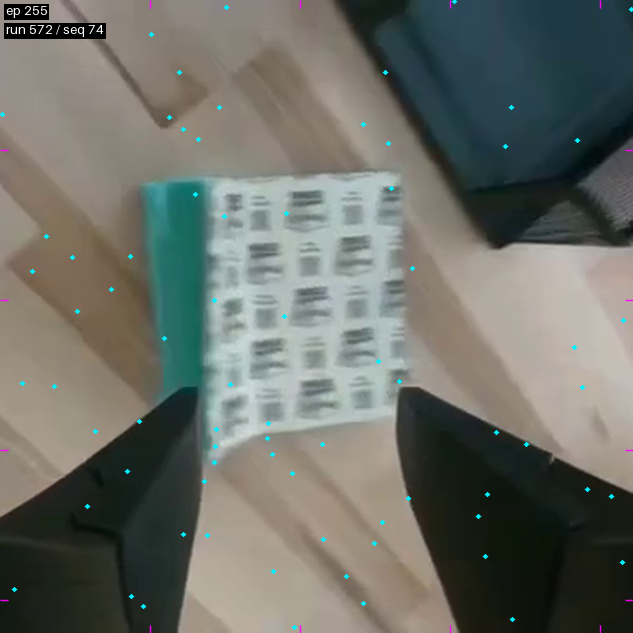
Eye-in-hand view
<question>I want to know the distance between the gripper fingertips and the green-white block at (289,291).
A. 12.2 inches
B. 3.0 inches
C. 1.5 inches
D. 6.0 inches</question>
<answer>B.</answer>
